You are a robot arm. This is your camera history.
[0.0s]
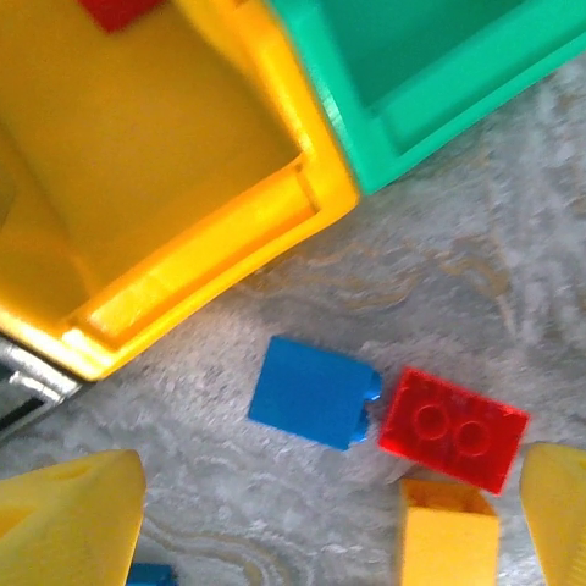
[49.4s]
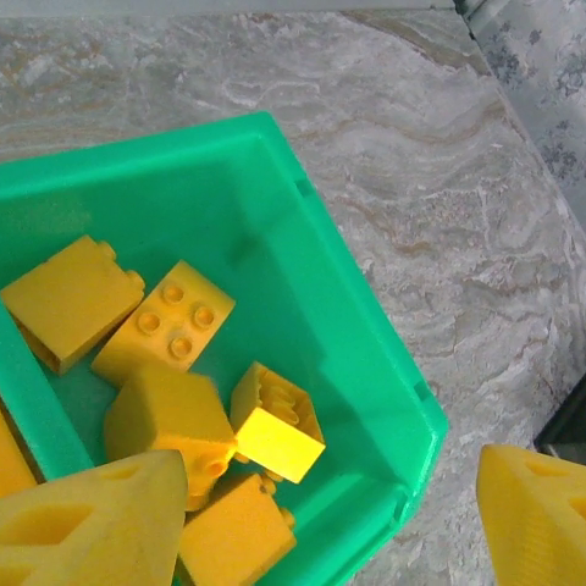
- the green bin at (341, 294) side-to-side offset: Right by 0.2 inches
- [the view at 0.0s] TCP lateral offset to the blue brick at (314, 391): Left by 0.2 inches
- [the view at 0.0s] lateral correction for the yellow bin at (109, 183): Left
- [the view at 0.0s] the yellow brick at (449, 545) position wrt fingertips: Right by 1.7 inches, then down by 3.0 inches, then forward by 1.7 inches
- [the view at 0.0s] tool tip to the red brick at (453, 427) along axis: 2.8 inches
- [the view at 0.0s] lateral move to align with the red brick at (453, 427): Right by 1.8 inches
